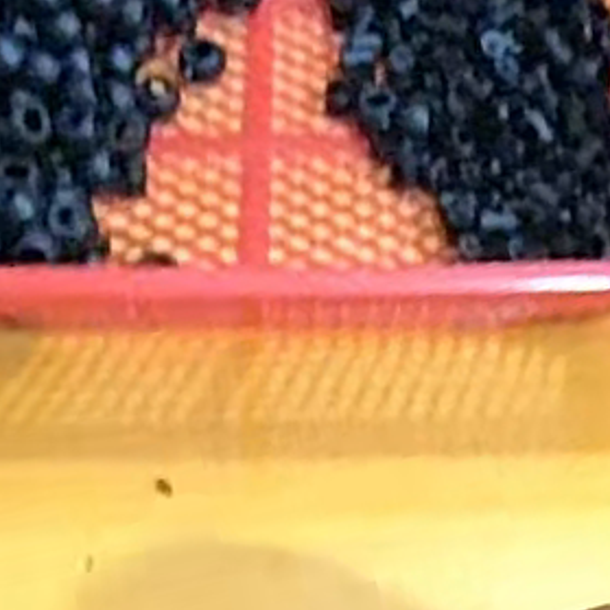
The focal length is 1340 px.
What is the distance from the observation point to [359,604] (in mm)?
397

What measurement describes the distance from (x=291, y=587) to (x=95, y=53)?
209 mm

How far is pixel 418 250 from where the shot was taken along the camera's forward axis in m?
0.465

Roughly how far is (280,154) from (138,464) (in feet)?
0.426

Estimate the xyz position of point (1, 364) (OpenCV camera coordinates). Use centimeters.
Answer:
(-9.7, 1.8, 44.3)

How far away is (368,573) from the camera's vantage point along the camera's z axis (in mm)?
401

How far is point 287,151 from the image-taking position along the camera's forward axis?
1.603ft

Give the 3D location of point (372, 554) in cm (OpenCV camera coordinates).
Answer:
(2.0, 7.3, 40.4)

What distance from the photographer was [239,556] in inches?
15.99

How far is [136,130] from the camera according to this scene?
480 millimetres

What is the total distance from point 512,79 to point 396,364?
11.0cm

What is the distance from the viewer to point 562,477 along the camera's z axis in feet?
1.368

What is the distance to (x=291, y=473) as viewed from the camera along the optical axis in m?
0.418

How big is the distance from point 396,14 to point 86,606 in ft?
0.795

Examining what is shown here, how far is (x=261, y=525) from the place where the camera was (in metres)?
0.410

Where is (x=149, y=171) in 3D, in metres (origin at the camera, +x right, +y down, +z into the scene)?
(-0.055, -0.048, 0.481)

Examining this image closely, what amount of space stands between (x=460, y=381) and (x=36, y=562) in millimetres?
141

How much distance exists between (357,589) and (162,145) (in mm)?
179
